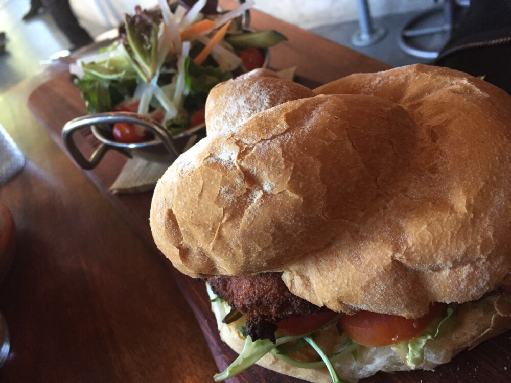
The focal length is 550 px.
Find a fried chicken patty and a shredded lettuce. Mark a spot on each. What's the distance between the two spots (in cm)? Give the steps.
Fried chicken patty: at (261, 301), depth ~ 23.7 cm
Shredded lettuce: at (419, 341), depth ~ 22.6 cm
Offset in the image plane ~ 6.6 cm
Depth offset = 23.7 - 22.6 = 1.1 cm
Distance = sqrt(offset in the image plane**2 + depth offset**2) = sqrt(6.6**2 + 1.1**2) = 6.7 cm
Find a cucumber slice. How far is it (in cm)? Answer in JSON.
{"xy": [256, 39], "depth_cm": 39.4}
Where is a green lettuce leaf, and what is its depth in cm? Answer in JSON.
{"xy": [141, 43], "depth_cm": 37.1}
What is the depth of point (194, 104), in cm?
37.8
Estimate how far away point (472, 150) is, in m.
0.196
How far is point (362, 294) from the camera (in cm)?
20.2
